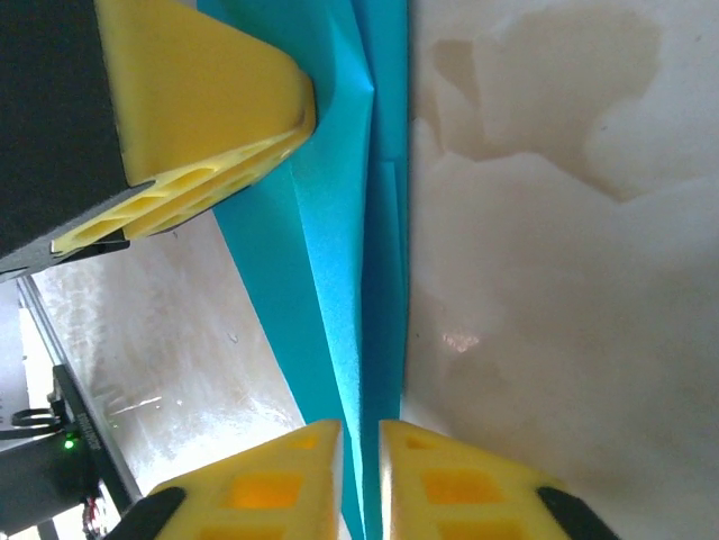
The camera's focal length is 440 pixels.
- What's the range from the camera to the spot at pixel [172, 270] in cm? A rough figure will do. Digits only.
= 20
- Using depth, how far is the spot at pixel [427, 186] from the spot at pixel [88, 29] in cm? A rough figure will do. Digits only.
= 7
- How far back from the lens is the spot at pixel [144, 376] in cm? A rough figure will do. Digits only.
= 25
